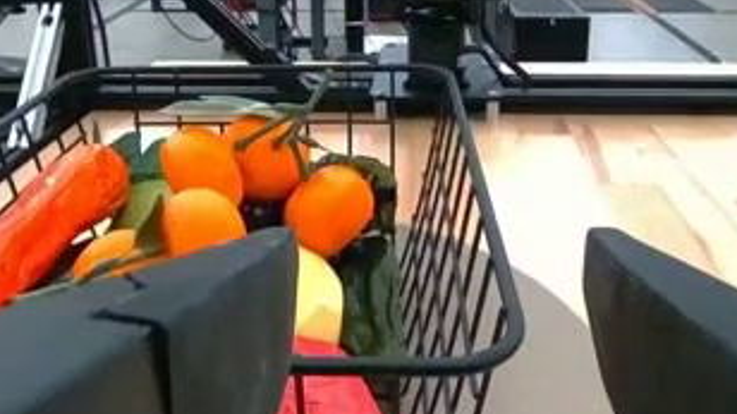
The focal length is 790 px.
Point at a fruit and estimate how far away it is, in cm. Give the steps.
Position in the image: (329, 207)
Opposite edges: (308, 181), (355, 239)
Apparent size = √((355 − 308)² + (239 − 181)²) = 75 px
Physical size ≈ 3.4 cm
Distance = focal length × physical size ÷ apparent size = 790 × 3.4 ÷ 75 = 35.8 cm
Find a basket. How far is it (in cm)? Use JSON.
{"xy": [419, 374], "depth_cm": 19.2}
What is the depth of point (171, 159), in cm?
34.0
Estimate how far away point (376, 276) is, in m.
0.411
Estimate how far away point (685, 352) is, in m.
0.081
